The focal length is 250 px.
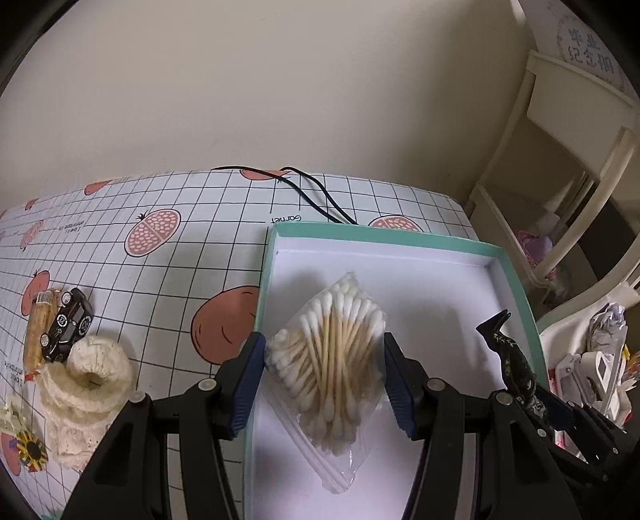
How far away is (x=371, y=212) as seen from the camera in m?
0.259

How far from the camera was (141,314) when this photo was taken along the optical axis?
6.31 inches

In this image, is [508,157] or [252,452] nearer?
[252,452]

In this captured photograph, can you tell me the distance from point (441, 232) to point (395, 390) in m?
0.226

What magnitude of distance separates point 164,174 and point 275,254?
226 mm

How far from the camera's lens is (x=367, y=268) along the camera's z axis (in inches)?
8.00

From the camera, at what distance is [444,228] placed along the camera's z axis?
264 millimetres

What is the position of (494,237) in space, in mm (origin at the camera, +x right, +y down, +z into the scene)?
(272, -59, 308)

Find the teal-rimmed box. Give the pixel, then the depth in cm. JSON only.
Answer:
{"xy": [516, 280], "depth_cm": 18.1}

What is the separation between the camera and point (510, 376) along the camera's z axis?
0.344 ft

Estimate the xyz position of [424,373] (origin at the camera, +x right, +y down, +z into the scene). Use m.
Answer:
(0.041, 0.038, 0.084)

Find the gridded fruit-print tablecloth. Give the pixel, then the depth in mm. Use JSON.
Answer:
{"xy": [180, 192], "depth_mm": 250}

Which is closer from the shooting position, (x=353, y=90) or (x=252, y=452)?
(x=252, y=452)

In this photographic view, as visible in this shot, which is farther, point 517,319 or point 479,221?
point 479,221

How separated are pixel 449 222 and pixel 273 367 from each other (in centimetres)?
26.8

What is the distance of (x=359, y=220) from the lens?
0.249 metres

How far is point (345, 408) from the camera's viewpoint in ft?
0.320

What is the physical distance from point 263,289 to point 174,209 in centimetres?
16.3

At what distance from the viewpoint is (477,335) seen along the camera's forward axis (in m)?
0.177

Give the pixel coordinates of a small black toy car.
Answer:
[68,324]

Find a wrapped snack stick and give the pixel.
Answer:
(38,332)
